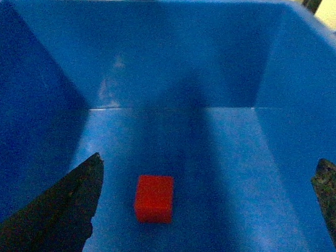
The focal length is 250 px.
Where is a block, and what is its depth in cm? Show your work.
Location: (154, 198)
Edge pixels: (152, 223), (154, 175)
Size in the image = √((154 - 152)² + (223 - 175)²) = 48 px
Actual size ≈ 4.9 cm
Depth = focal length · actual size / size in the image = 250 · 4.9 / 48 = 25.5 cm
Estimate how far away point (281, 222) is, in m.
0.271
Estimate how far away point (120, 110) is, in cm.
39.3
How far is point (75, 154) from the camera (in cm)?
33.1
